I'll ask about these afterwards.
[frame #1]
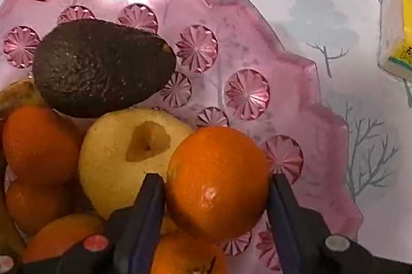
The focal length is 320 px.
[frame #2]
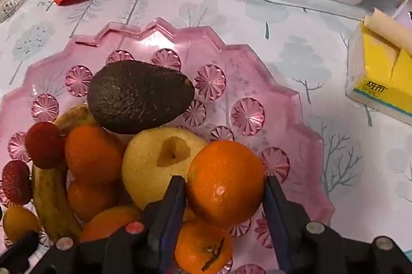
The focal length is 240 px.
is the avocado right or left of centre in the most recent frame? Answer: Left
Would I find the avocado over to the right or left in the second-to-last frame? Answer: Left
